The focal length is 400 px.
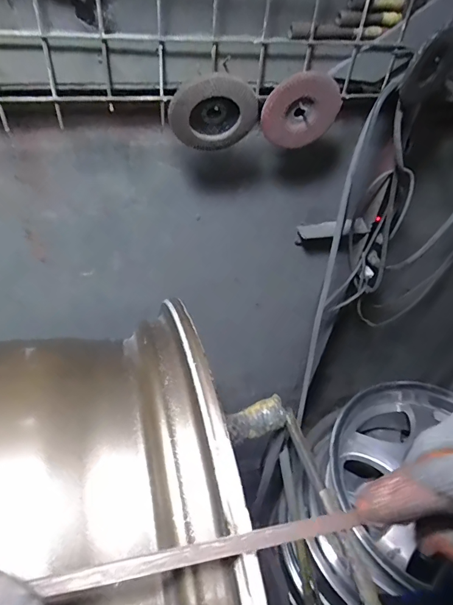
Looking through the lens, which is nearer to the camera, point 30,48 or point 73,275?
point 30,48

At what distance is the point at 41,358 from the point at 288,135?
37.9 centimetres

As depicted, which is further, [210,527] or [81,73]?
[81,73]

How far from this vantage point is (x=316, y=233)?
67.0cm

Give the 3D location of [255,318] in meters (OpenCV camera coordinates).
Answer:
(0.059, 0.032, 0.803)

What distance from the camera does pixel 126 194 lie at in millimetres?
541

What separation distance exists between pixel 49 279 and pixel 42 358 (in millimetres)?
340

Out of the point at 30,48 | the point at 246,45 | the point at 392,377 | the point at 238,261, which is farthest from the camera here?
the point at 392,377

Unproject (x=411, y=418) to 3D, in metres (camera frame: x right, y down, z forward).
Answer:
(0.404, 0.253, 0.862)

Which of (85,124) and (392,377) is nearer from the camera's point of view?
(85,124)

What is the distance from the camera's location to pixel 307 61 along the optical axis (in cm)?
44.4

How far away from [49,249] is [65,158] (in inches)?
5.67

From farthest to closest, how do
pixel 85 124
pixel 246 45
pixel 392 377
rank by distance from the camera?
pixel 392 377 > pixel 85 124 > pixel 246 45

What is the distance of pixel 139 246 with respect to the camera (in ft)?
2.02

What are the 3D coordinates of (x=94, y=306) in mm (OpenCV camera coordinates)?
(-222, 7, 665)

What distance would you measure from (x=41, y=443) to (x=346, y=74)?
0.49 m

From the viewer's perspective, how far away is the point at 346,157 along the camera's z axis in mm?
588

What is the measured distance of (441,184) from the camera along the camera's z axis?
2.367 feet

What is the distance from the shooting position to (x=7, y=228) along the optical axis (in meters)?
0.54

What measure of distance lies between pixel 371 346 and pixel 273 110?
83.1 centimetres

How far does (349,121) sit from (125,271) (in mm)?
398

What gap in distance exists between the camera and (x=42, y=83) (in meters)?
0.39

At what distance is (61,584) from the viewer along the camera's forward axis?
175 millimetres
